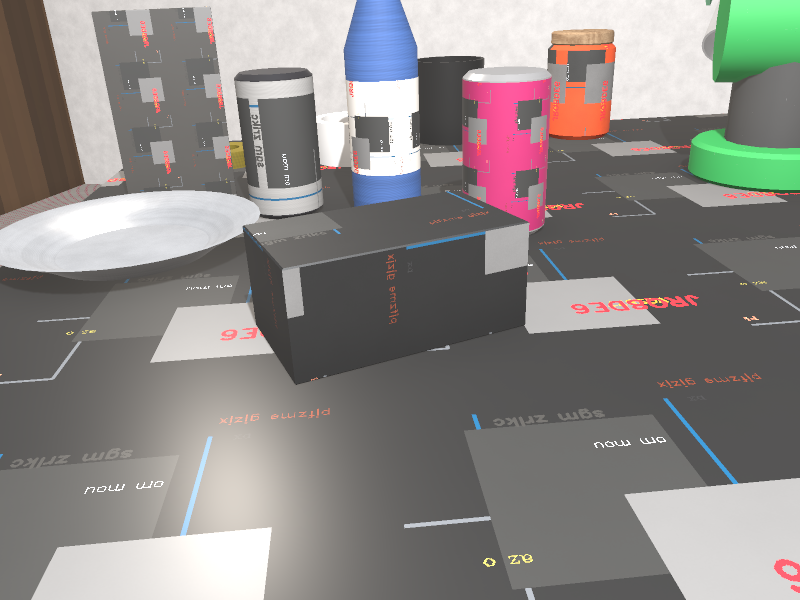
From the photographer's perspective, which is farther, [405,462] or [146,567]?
[405,462]

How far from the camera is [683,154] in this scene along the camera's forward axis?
773mm

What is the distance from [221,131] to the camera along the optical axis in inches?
24.79

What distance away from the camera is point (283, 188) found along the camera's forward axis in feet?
1.927

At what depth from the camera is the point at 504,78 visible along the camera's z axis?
1.587ft

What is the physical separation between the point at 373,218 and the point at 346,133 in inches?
16.08

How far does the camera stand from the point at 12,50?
369.9 cm

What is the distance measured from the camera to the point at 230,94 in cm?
380.2

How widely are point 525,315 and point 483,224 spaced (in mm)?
61

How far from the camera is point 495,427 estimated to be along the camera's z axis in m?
0.302

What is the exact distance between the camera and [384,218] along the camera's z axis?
0.382 meters

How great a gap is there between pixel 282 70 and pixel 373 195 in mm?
132

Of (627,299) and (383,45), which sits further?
(383,45)

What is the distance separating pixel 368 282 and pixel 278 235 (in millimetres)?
60

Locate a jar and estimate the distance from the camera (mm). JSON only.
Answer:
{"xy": [581, 83], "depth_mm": 835}

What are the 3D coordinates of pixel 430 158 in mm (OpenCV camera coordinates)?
(36, -167, 804)

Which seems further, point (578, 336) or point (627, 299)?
point (627, 299)

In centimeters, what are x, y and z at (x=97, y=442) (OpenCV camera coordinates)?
(-13.4, 6.3, 30.3)
